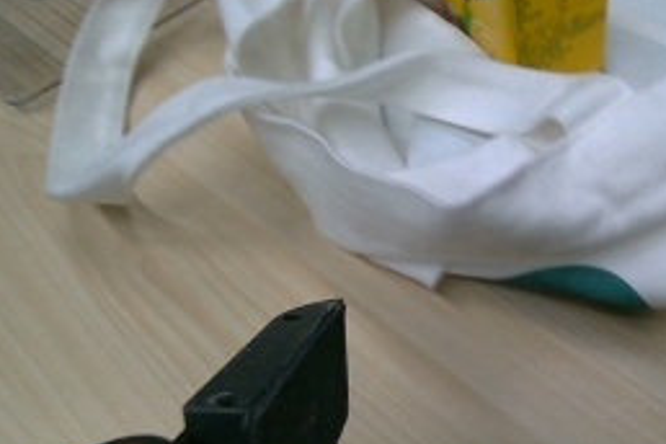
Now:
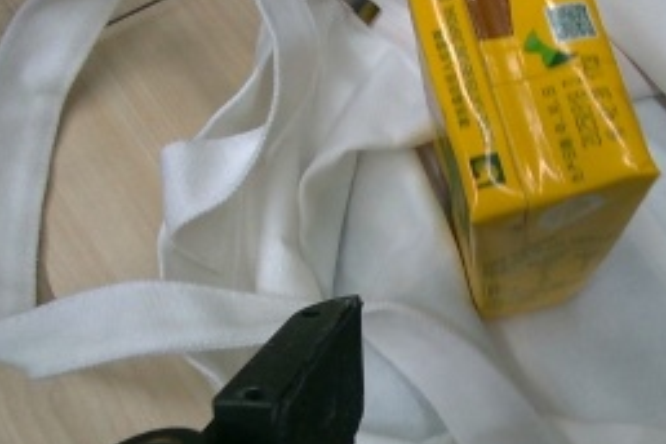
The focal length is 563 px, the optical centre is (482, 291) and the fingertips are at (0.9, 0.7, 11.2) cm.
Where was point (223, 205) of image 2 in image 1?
[275, 16]
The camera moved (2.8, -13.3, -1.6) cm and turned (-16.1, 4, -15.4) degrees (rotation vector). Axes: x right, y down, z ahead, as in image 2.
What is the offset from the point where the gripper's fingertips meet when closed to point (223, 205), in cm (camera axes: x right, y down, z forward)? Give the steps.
Match in image 1: (275, 16)
Lens distortion: small
With the camera's turn undone = (275, 16) rotated by (16.1, -4, 15.4) degrees = (303, -298)
Parallax in y = -298 - 205 = -503 px
Pixels from centre = -298 - 291 = -589 px
Depth = (focal length × move down - pixels from centre × move ahead) / parallax = (563 × (-13.3) - (-589) × (-1.6)) / (-503) = (-7487.9 - 942.4) / (-503) = -8430.3 / (-503) = 16.8 cm
Right of the camera = (x - centre x) × depth / focal length = (223 - 482) × 16.8 / 563 = -7.7 cm
Down from the camera = (y - centre y) × depth / focal length = (205 - 291) × 16.8 / 563 = -2.6 cm
Offset = (right, down, depth) - fingertips = (-7.7, -2.6, 16.8) - (0.9, 0.7, 11.2) = (-8.6, -3.3, 5.6) cm
Would the fingertips close on that exact spot? no
